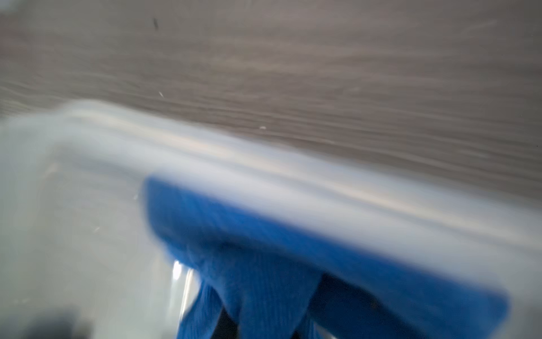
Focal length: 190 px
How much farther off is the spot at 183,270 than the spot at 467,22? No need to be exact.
That's about 0.04 metres.
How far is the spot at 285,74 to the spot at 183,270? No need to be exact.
Around 0.12 metres, point to point.
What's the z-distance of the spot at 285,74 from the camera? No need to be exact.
Looks like 0.10 metres.
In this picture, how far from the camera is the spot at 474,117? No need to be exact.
Around 0.08 metres.
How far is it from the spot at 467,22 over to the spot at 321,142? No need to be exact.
Best guess: 0.07 metres.
